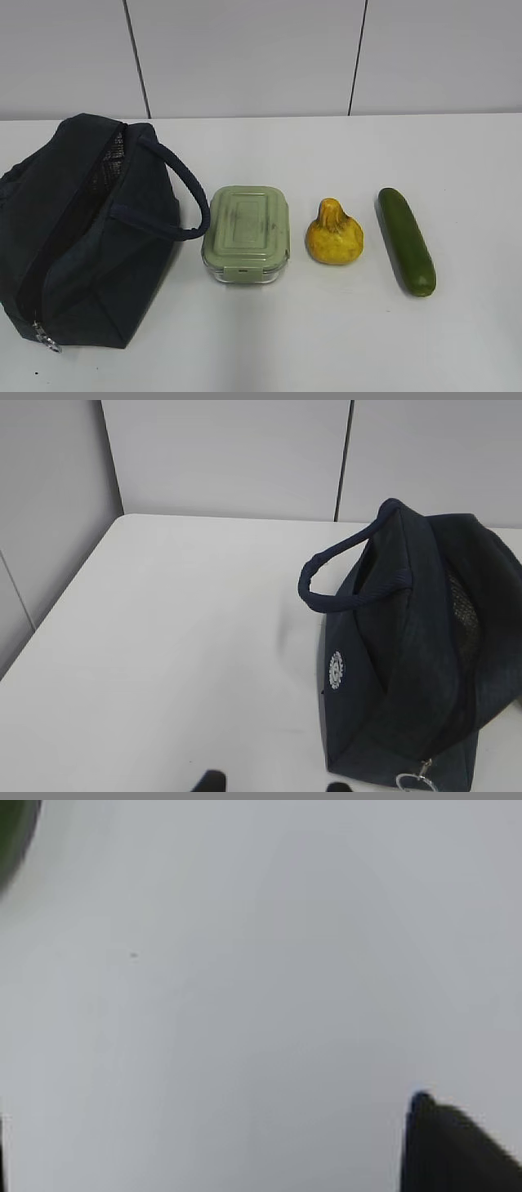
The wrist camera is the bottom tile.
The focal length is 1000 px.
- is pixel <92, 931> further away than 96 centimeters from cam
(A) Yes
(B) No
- (B)
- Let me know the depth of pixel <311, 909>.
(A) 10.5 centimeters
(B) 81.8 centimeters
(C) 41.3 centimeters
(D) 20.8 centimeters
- (C)
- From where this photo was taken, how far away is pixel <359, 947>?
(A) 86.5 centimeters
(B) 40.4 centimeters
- (B)
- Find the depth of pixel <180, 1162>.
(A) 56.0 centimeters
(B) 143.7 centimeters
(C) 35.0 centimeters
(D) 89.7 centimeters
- (C)
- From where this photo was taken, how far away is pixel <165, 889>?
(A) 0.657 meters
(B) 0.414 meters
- (B)
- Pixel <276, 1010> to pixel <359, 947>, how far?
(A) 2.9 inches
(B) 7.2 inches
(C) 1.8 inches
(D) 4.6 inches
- (C)
